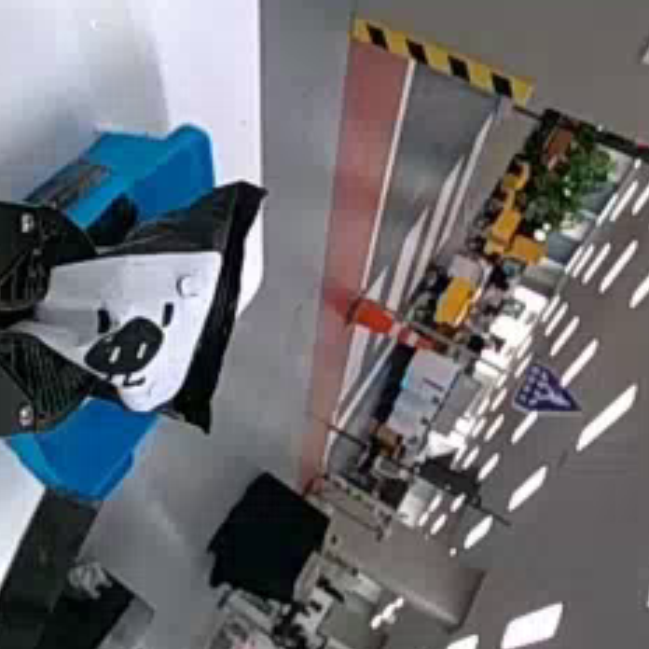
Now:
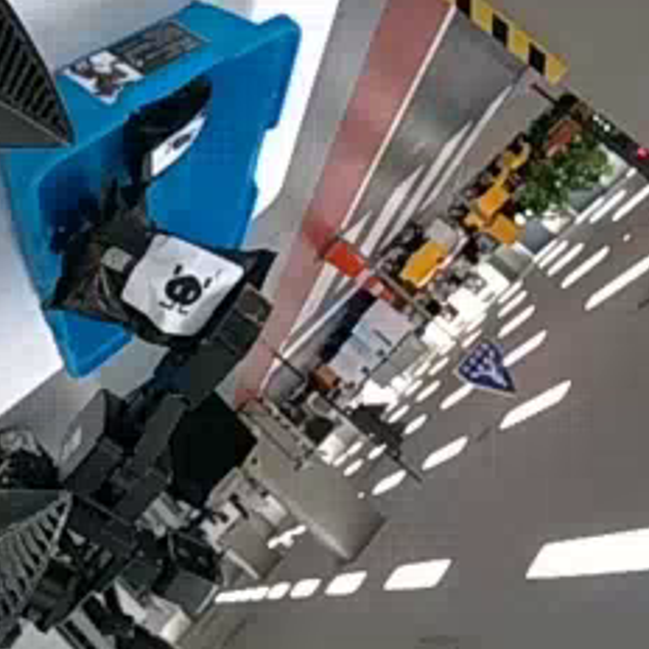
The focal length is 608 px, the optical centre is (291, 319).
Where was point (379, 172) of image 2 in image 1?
[384, 225]
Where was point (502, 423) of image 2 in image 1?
[578, 445]
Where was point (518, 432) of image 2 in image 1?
[597, 450]
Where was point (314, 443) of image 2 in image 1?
[392, 507]
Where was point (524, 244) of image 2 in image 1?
[551, 258]
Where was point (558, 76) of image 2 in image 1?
[526, 96]
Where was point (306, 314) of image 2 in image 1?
[350, 381]
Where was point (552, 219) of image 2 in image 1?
[572, 227]
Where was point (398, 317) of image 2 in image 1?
[443, 361]
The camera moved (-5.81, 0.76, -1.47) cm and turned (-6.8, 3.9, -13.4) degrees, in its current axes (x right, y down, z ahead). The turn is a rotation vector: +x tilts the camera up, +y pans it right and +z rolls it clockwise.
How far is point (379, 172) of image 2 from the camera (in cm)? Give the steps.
Same point in image 1: (384, 225)
Lens distortion: small
Corrected for the turn = (384, 225) rotated by (6.8, -3.9, 13.4) degrees = (372, 171)
Disparity in x = 372 − 379 = -7 px, too small to triangulate
Estimated depth ≈ 466.4 cm
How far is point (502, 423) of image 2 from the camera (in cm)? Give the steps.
Same point in image 1: (578, 445)
Lens distortion: small
Corrected for the turn = (578, 445) rotated by (6.8, -3.9, 13.4) degrees = (497, 424)
Disparity in x = 497 − 502 = -5 px, too small to triangulate
Estimated depth ≈ 628.6 cm
